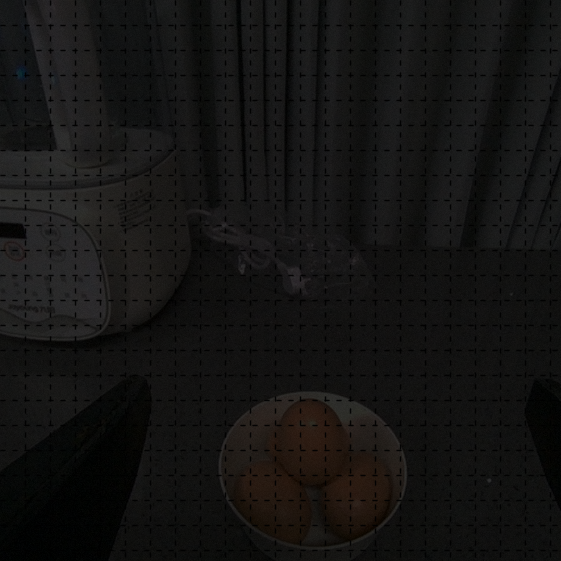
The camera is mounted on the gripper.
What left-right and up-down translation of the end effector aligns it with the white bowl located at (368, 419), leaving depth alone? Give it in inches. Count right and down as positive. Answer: 1.8, 6.9
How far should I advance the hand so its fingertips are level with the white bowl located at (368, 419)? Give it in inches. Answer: 6.3
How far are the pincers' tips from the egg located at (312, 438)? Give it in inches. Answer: 7.4
